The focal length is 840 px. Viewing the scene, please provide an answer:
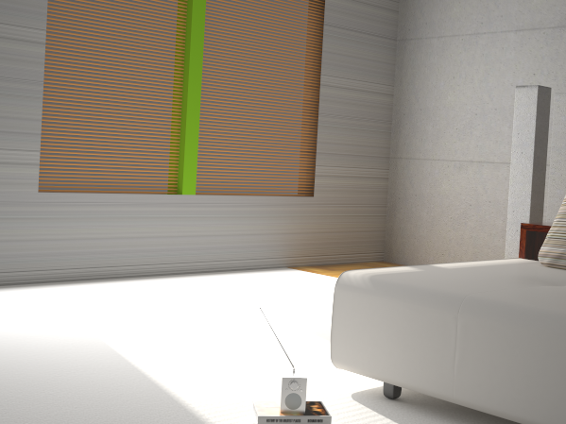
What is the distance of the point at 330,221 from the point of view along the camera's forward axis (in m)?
8.15

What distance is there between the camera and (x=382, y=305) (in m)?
3.53

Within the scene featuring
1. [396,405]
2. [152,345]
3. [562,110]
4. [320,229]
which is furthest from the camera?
[320,229]

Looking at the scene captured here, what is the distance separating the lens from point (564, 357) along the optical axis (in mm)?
2912

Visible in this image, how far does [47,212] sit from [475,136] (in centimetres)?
402

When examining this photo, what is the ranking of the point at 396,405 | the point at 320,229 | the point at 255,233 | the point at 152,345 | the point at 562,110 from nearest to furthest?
the point at 396,405
the point at 152,345
the point at 562,110
the point at 255,233
the point at 320,229

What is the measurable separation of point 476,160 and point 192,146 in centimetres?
275

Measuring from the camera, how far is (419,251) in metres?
8.40

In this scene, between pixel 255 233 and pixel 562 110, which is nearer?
pixel 562 110

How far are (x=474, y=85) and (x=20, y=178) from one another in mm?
4277

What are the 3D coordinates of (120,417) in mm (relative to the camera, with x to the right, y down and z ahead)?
(-609, 772, 3184)

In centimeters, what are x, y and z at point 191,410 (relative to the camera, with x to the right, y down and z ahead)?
(-36, 78, 332)

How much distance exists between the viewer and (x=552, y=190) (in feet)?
22.7

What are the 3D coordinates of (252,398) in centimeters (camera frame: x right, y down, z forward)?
(-13, 78, 353)

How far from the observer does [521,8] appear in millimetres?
7513

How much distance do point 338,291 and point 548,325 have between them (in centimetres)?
102

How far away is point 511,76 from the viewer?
7.59 metres

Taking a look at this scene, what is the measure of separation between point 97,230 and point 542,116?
11.6 feet

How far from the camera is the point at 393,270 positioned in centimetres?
388

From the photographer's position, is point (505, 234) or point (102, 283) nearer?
point (102, 283)

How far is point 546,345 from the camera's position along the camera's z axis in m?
2.96

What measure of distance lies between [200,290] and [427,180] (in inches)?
120

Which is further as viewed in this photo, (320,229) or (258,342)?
(320,229)
